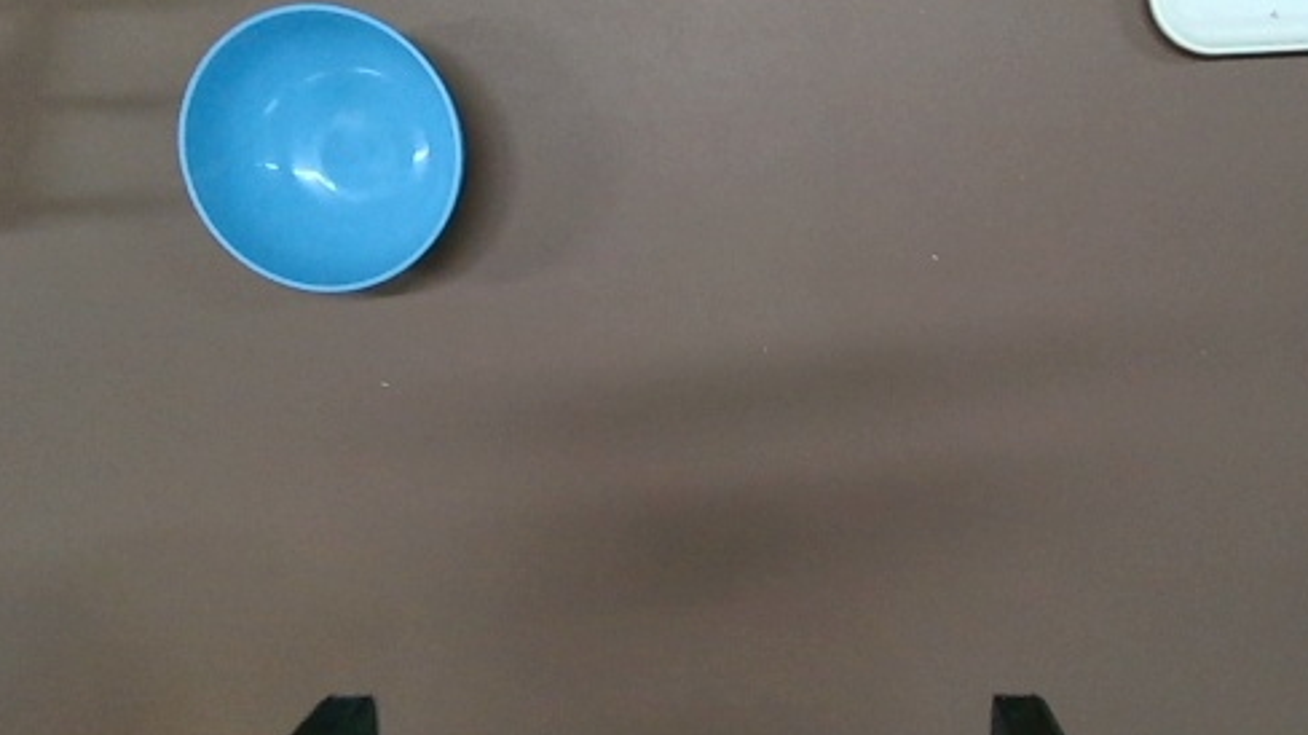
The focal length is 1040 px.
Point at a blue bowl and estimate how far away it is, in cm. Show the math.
Position in the image: (320, 127)
Edge pixels: (321, 6), (321, 291)
Apparent size = 291 − 6 = 285 px
Physical size ≈ 13.4 cm
Distance = focal length × physical size / apparent size = 1040 × 13.4 / 285 = 48.9 cm
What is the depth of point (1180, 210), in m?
0.54
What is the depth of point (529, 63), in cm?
53.0
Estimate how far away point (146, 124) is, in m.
0.54
